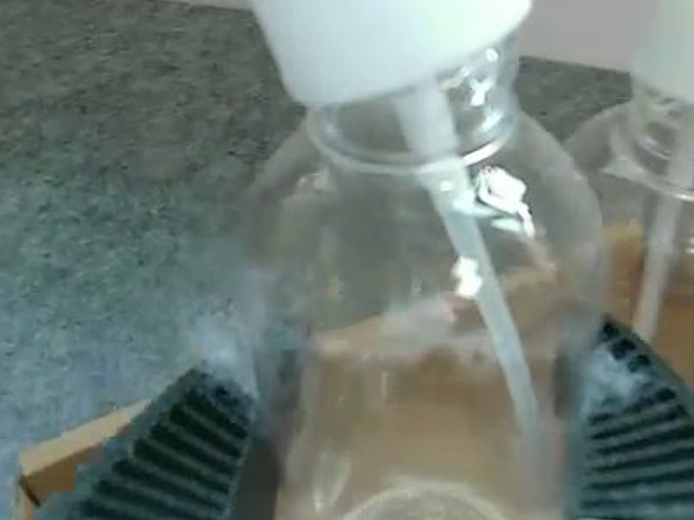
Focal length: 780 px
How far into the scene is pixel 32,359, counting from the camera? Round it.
21 cm.
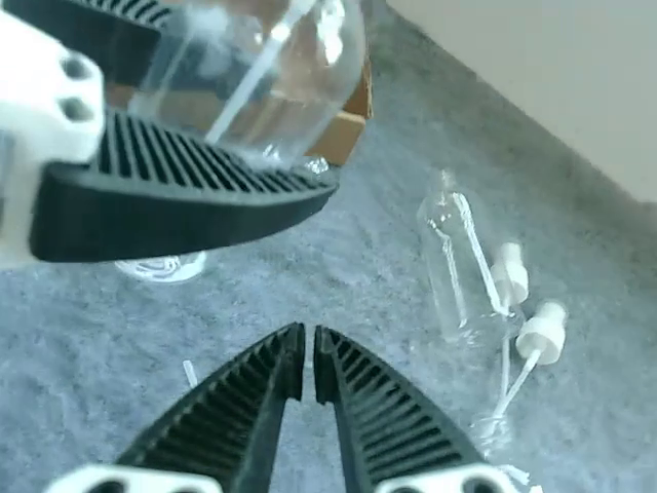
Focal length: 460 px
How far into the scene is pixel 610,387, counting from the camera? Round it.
27 cm.
